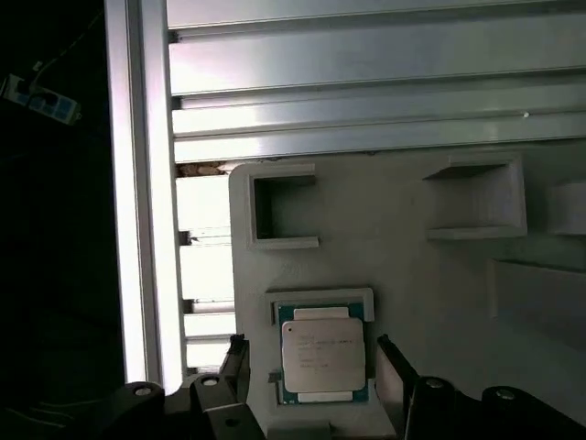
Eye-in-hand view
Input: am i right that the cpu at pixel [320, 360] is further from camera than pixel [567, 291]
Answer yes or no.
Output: Yes
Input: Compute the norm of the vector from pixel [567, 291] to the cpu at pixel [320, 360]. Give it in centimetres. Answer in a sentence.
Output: The segment joining pixel [567, 291] and the cpu at pixel [320, 360] has a length of 11.3 centimetres.
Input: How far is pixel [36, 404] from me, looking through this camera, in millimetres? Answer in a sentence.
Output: Pixel [36, 404] lies at roughly 1057 millimetres from the camera.
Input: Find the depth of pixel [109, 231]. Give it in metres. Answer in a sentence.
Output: From the lens, pixel [109, 231] is about 1.045 metres away.
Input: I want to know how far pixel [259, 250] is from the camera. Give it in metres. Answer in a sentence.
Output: The z-distance from the camera to pixel [259, 250] is 0.205 metres.
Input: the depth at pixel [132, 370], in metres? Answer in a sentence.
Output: Seen from the camera, pixel [132, 370] lies at a depth of 0.212 metres.
